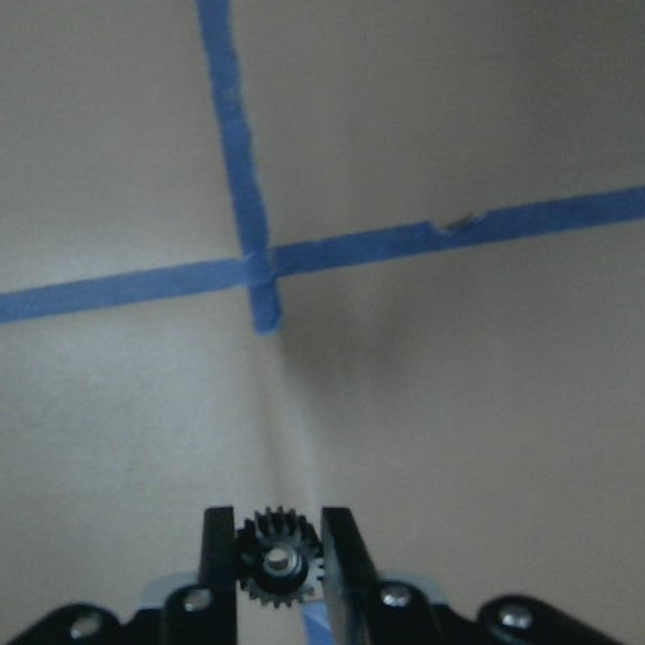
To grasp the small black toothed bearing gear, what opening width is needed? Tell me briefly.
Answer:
Looks like 1.8 centimeters.
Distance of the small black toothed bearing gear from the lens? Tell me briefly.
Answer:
That's 14.0 centimeters.
